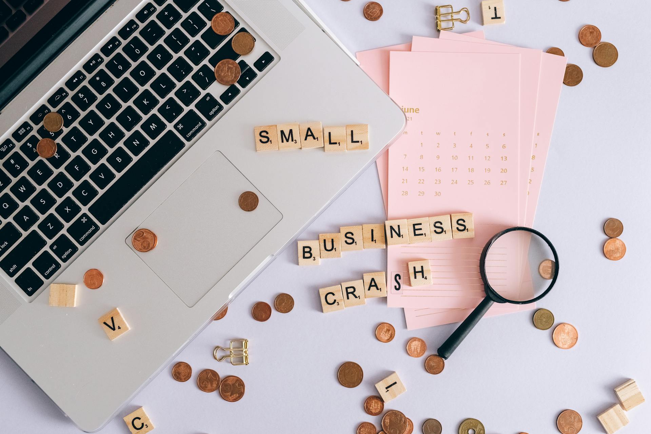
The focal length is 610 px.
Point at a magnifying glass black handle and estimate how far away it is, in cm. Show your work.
Pixel: (464, 329)
Opposite edges: (440, 356), (490, 298)
Size in pixels = √((490 - 440)² + (356 - 298)²) = 77 px
Actual size ≈ 6.4 cm
Depth = focal length · actual size / size in pixels = 610 · 6.4 / 77 = 50.7 cm
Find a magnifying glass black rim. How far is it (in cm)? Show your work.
Pixel: (484, 271)
Opposite edges: (484, 286), (553, 244)
Size in pixels = √((553 - 484)² + (286 - 244)²) = 81 px
Actual size ≈ 6.7 cm
Depth = focal length · actual size / size in pixels = 610 · 6.7 / 81 = 50.5 cm
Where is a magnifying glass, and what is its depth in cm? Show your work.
Pixel: (510, 275)
Opposite edges: (439, 354), (545, 236)
Size in pixels = √((545 - 439)² + (354 - 236)²) = 159 px
Actual size ≈ 13.4 cm
Depth = focal length · actual size / size in pixels = 610 · 13.4 / 159 = 51.4 cm
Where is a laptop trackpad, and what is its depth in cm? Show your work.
Pixel: (205, 229)
Opposite edges: (166, 283), (244, 176)
Size in pixels = √((244 - 166)² + (283 - 176)²) = 132 px
Actual size ≈ 9.9 cm
Depth = focal length · actual size / size in pixels = 610 · 9.9 / 132 = 45.8 cm
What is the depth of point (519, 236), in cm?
51.6
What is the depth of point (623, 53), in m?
0.534
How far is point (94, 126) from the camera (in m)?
0.452
